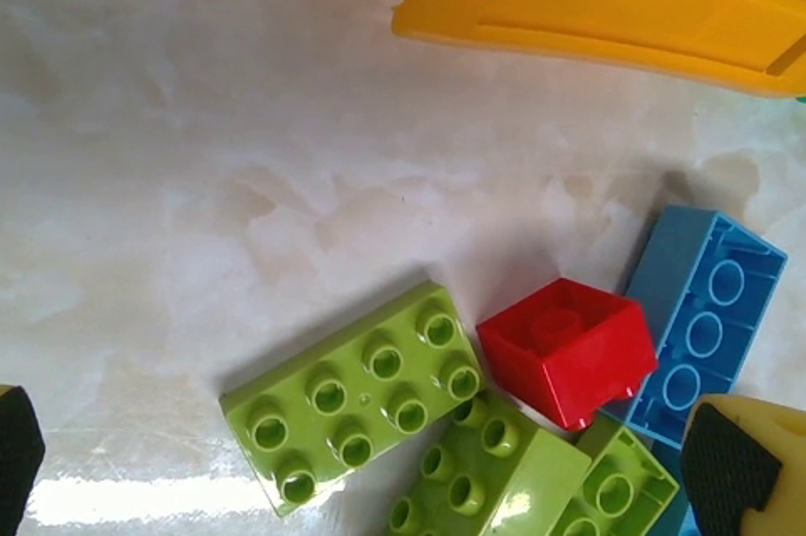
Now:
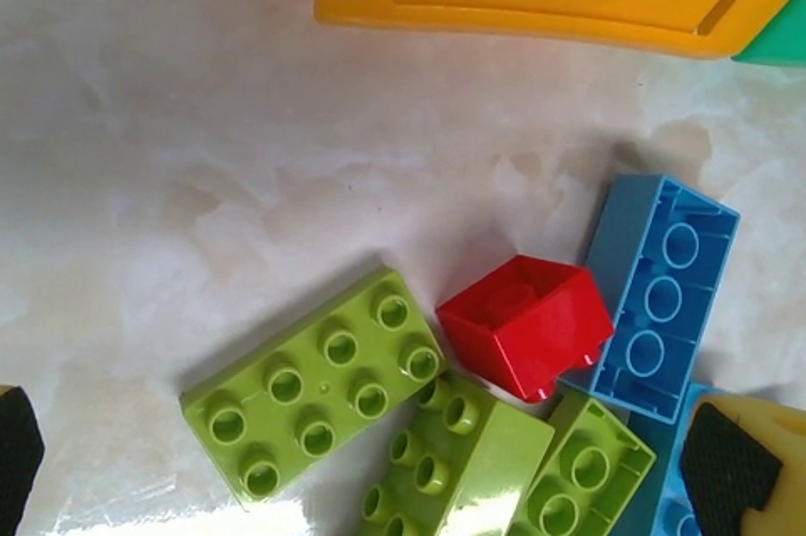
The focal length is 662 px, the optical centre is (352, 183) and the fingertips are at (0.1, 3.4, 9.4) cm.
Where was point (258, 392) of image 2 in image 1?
[301, 401]
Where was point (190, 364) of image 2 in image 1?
[232, 366]
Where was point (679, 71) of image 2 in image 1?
[735, 103]
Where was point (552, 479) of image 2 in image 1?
[576, 503]
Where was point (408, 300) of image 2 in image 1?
[453, 318]
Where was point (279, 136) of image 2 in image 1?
[337, 143]
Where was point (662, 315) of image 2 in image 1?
[702, 351]
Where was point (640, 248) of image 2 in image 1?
[688, 284]
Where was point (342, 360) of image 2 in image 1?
[386, 375]
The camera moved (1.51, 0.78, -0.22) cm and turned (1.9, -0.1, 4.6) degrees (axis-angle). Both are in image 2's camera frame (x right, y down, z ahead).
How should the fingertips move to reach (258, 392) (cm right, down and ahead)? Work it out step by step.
Match in image 1: (301, 401)
Lens distortion: small
With the camera's turn undone = (301, 401) rotated by (-1.9, 0.1, -4.6) degrees = (320, 429)
Shift in x = 320 - 258 = 62 px
Pixels from centre = 320 - 352 = -32 px
Depth = (focal length * move right - pixels from centre * move ahead) / shift = (662 * 1.51 - (-32) * (-0.22)) / 62 = (999.62 - 7.04) / 62 = 992.58 / 62 = 16.0 cm
Right of the camera = (x - centre x) * depth / focal length = (258 - 352) * 16.0 / 662 = -2.3 cm
Down from the camera = (y - centre y) * depth / focal length = (392 - 183) * 16.0 / 662 = 5.1 cm
From the fingertips = (right, down, depth) - fingertips = (-2.3, 5.1, 16.0) - (0.1, 3.4, 9.4) = (-2.4, 1.7, 6.6) cm
Between the fingers? no
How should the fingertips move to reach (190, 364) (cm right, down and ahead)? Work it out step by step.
Match in image 1: (232, 366)
Lens distortion: small
With the camera's turn undone = (232, 366) rotated by (-1.9, 0.1, -4.6) degrees = (248, 399)
Shift in x = 248 - 190 = 58 px
Pixels from centre = 248 - 352 = -104 px
Depth = (focal length * move right - pixels from centre * move ahead) / shift = (662 * 1.51 - (-104) * (-0.22)) / 58 = (999.62 - 22.88) / 58 = 976.74 / 58 = 16.8 cm
Right of the camera = (x - centre x) * depth / focal length = (190 - 352) * 16.8 / 662 = -4.1 cm
Down from the camera = (y - centre y) * depth / focal length = (364 - 183) * 16.8 / 662 = 4.6 cm
From the fingertips = (right, down, depth) - fingertips = (-4.1, 4.6, 16.8) - (0.1, 3.4, 9.4) = (-4.2, 1.2, 7.4) cm
Between the fingers? no
